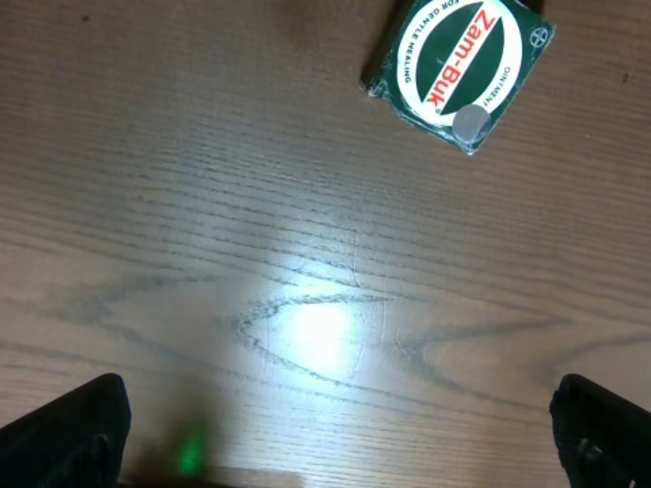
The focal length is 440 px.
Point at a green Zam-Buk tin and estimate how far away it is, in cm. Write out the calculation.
Location: (467, 45)
Edge pixels: (402, 22), (514, 94)
Size in the image = √((514 − 402)² + (94 − 22)²) = 133 px
True size ≈ 5.9 cm
Depth = focal length × true size ÷ size in the image = 440 × 5.9 ÷ 133 = 19.5 cm
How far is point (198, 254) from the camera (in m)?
0.255
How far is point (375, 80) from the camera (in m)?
0.197
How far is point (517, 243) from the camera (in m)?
0.257
